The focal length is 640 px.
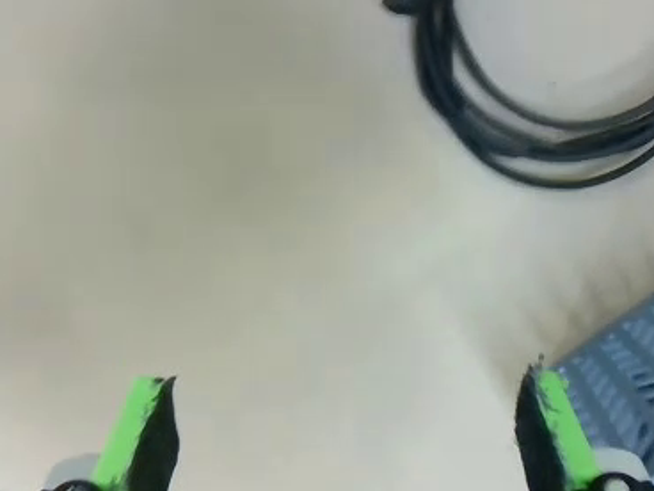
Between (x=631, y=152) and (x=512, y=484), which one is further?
(x=512, y=484)

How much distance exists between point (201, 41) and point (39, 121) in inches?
3.61

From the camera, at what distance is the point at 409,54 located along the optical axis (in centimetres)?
28.1

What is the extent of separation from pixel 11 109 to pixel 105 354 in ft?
0.44

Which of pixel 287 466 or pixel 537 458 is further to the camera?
pixel 287 466

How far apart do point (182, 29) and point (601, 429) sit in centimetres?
25.3

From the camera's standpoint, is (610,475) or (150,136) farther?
(150,136)

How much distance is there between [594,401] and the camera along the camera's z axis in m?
0.26

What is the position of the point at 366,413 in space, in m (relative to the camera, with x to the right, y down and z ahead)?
(0.020, 0.086, 0.322)

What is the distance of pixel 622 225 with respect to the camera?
294 mm

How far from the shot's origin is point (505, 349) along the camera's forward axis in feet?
1.02

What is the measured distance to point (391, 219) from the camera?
298 millimetres

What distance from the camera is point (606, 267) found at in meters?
0.30

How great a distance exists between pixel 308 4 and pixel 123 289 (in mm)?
164

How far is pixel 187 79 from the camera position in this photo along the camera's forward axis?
0.942ft

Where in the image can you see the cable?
[576, 9]

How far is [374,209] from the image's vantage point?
0.30 metres

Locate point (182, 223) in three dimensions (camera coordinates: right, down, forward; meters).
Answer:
(-0.069, -0.010, 0.303)
